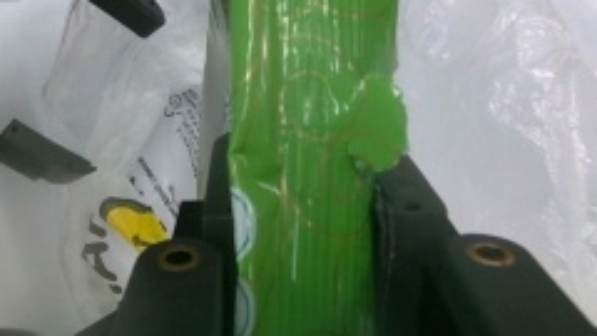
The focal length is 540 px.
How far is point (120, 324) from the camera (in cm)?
6.1
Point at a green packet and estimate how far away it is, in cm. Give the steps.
Location: (304, 65)
Edges: (231, 135), (407, 142)
Size in the image = sqrt((407 - 231)^2 + (142 - 135)^2) = 176 px
Real size ≈ 2.7 cm
Distance from the camera = focal length * real size / size in the image = 540 * 2.7 / 176 = 8.3 cm
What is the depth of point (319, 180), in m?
0.079
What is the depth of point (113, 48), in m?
0.293
